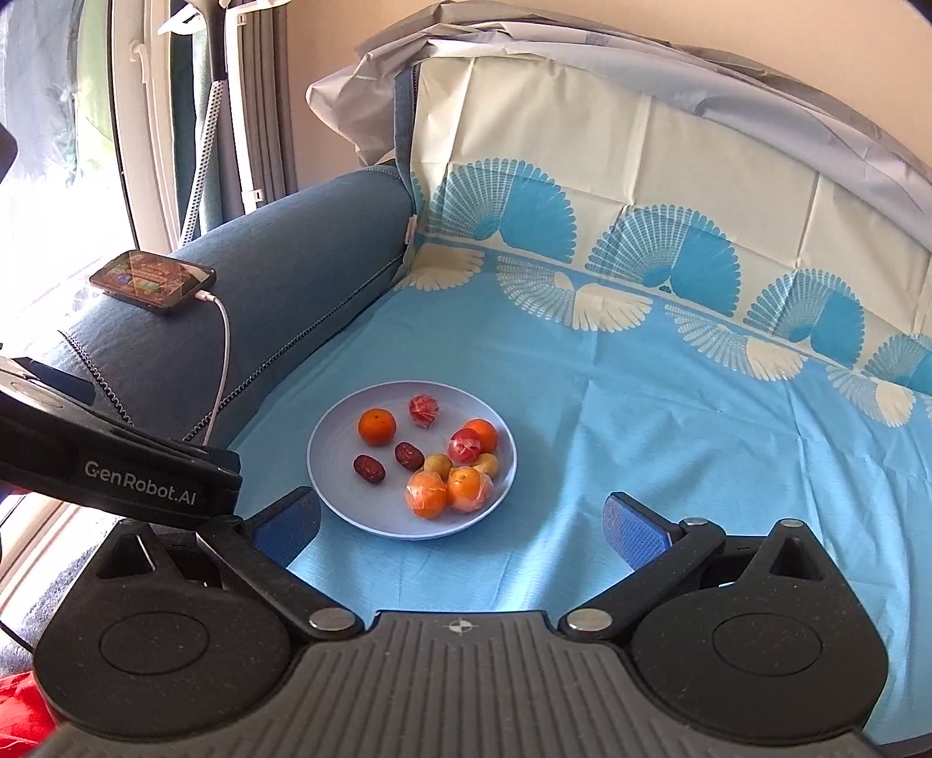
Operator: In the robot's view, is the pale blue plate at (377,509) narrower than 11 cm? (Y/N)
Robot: N
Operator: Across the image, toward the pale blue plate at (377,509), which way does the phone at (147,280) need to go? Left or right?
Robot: right
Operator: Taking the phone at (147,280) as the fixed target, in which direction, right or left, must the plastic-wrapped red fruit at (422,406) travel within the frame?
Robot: left
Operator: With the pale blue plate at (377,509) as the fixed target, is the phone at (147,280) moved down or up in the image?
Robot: down
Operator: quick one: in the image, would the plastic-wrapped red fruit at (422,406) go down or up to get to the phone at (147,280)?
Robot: up
